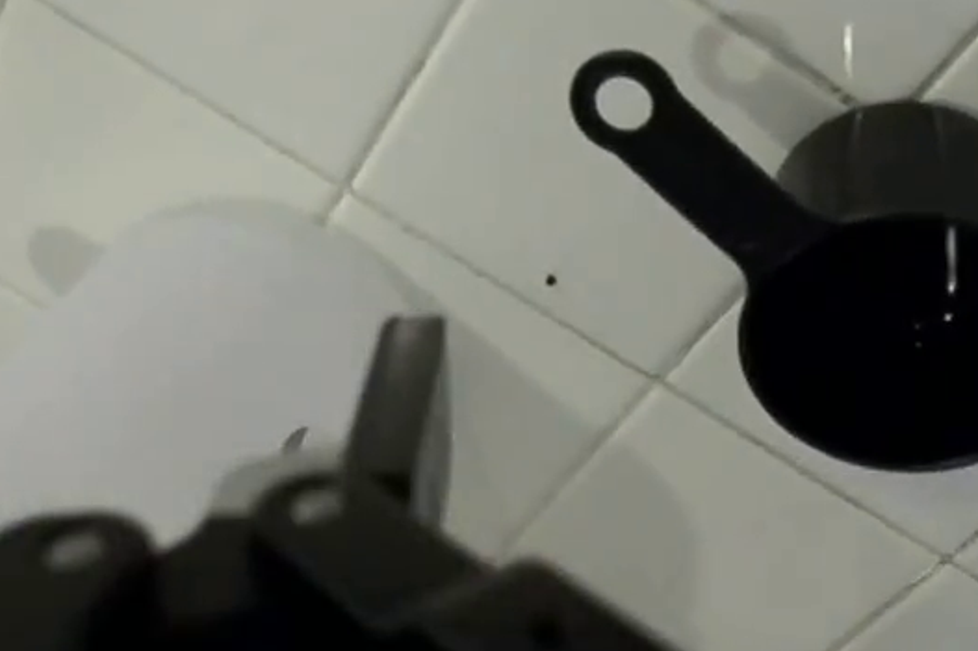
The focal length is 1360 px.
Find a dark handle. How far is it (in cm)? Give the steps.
Location: (678, 149)
Opposite edges: (585, 64), (785, 258)
Apparent size = sqrt((785 - 585)**2 + (258 - 64)**2) = 279 px
Physical size ~ 6.2 cm
Distance from the camera = focal length * physical size / apparent size = 1360 * 6.2 / 279 = 30.2 cm
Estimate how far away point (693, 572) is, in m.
0.46
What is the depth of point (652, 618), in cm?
48.1
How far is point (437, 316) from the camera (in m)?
0.43
